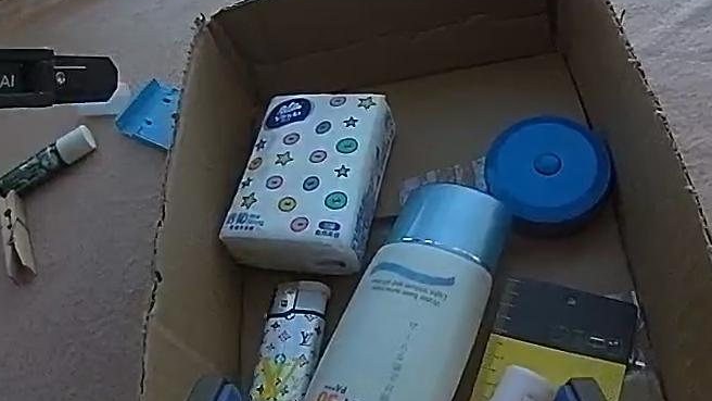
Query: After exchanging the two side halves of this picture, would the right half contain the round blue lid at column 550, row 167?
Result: no
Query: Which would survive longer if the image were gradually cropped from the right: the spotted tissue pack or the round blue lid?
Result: the spotted tissue pack
